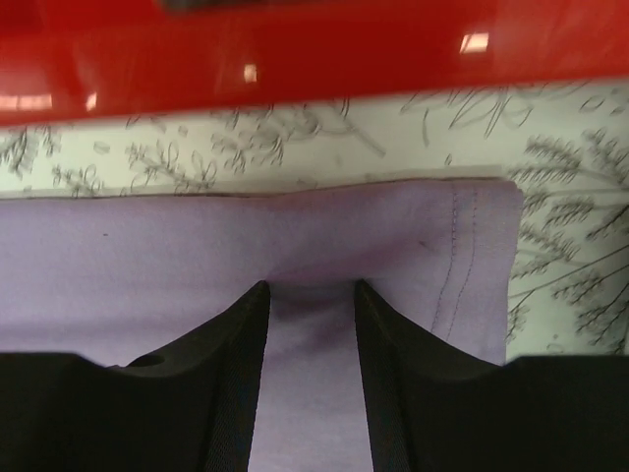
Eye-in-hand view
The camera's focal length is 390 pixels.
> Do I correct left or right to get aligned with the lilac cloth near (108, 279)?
left
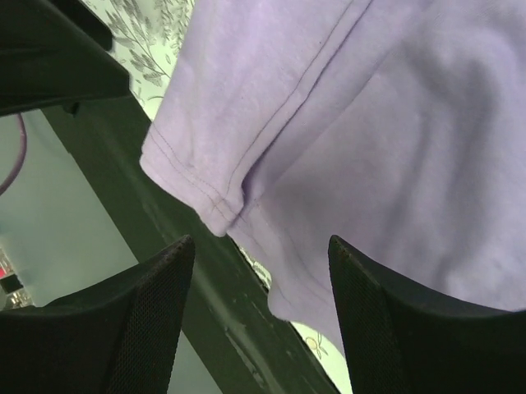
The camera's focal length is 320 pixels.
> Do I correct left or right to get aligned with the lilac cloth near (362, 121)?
right
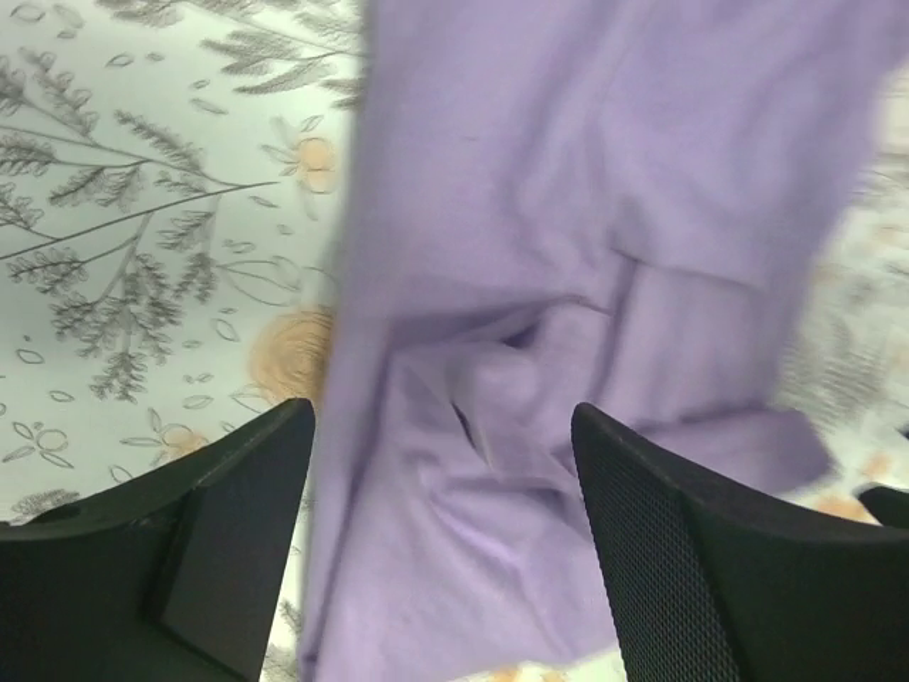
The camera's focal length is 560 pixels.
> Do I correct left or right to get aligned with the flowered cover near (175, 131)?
left
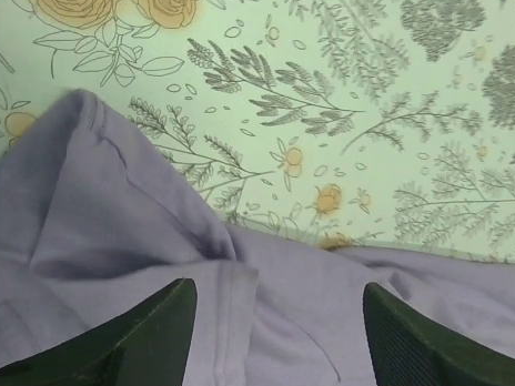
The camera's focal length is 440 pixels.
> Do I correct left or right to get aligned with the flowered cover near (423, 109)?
right
